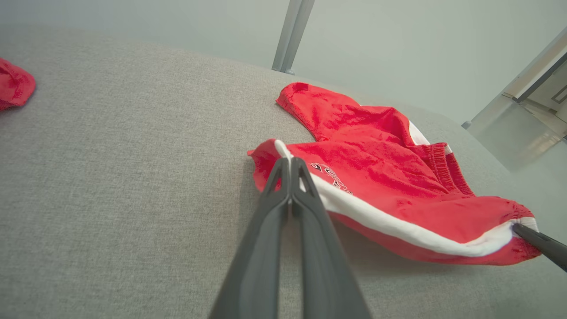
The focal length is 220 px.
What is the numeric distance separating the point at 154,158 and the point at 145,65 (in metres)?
0.185

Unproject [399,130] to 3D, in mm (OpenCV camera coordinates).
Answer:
(191, -37, 355)

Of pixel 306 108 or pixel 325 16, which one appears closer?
pixel 306 108

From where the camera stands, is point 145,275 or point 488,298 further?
point 488,298

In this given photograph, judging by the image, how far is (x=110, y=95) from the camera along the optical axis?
250 millimetres

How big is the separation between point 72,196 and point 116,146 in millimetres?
58

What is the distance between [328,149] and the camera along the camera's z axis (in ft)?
0.906

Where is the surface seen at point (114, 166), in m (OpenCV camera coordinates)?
(-0.155, 0.012, 0.194)

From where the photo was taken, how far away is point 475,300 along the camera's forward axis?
0.229m

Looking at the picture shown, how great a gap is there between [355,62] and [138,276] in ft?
2.748

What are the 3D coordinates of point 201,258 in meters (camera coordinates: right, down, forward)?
(-0.066, 0.084, 0.171)

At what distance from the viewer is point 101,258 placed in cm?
15.1

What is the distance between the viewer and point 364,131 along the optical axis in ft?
1.111

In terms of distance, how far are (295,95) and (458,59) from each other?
0.850 m

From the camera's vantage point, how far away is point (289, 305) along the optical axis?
0.170 metres

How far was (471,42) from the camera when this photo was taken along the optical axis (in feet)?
2.514

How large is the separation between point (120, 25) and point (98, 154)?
2.030 ft

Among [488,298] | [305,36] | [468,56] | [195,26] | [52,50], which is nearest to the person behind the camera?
[488,298]

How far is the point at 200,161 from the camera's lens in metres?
0.225

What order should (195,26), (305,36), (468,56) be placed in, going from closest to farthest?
(195,26) < (305,36) < (468,56)

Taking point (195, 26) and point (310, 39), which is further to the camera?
point (310, 39)

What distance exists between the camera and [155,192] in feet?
0.624

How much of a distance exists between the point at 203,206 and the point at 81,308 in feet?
0.335
